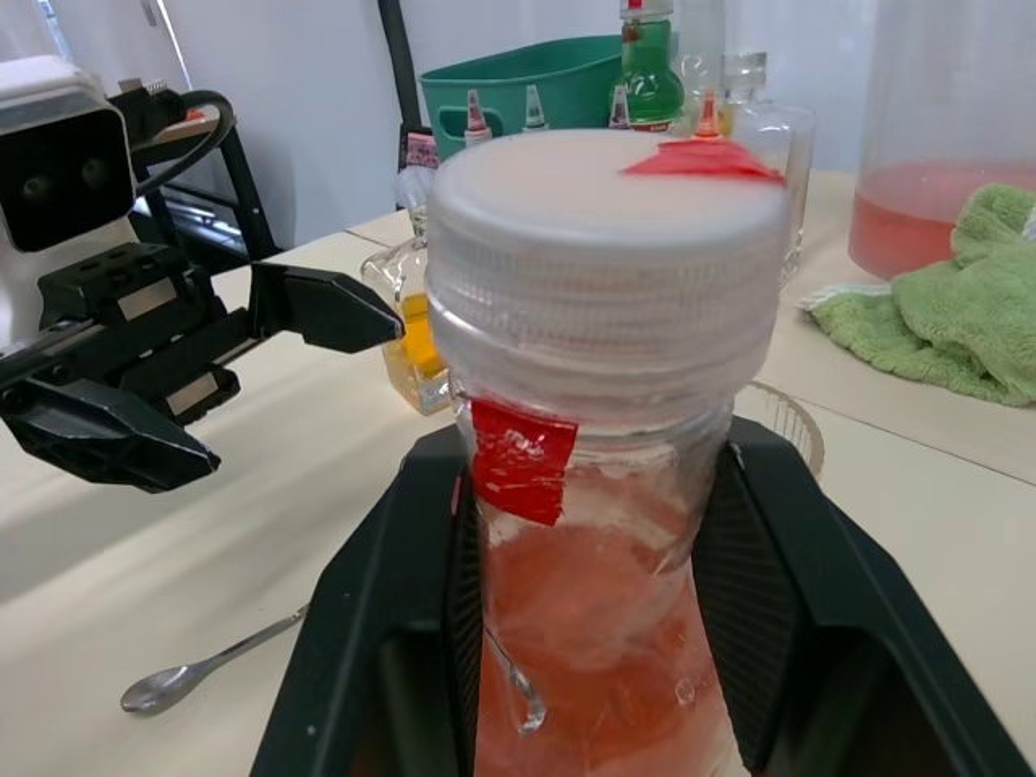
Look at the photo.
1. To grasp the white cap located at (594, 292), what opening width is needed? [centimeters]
3.5 cm
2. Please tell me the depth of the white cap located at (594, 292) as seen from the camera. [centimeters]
5.7 cm
